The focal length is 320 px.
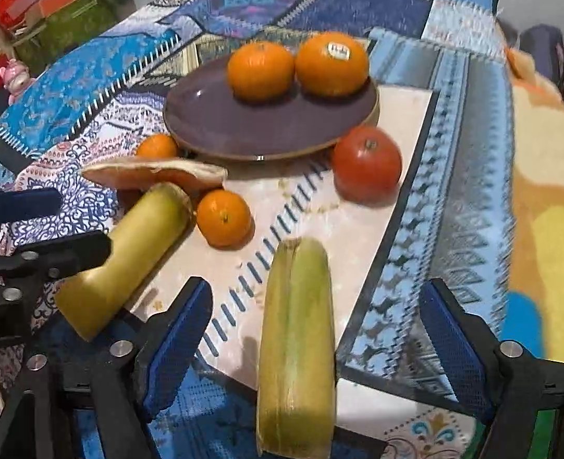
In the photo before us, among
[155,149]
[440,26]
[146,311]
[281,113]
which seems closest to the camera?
[146,311]

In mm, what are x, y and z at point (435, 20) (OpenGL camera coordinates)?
(225, 311, -367)

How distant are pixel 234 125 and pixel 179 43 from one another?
0.223m

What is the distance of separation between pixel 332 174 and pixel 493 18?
44.1 centimetres

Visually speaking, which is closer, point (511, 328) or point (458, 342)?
point (458, 342)

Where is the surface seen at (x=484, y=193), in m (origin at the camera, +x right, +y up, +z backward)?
(0.149, 0.024, -0.204)

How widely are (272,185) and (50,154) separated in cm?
24.4

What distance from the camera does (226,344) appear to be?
16.6cm

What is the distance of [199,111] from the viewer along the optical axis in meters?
0.277

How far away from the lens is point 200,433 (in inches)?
5.40

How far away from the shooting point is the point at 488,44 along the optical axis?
0.326 m

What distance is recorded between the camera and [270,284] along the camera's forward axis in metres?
0.162

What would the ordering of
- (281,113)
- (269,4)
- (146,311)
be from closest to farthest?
1. (146,311)
2. (281,113)
3. (269,4)

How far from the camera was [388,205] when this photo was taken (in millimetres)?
214

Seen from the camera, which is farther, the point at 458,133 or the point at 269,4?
the point at 269,4

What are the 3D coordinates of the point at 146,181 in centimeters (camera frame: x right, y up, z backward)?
(-9.2, 3.0, -20.2)

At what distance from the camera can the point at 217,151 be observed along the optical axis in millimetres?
229

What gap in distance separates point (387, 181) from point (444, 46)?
0.950 feet

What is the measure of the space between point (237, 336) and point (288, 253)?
2.12 inches

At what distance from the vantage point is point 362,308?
0.174m

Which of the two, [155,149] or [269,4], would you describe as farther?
[269,4]

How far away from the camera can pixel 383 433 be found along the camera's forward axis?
0.134 meters

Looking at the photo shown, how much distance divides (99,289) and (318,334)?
124 mm
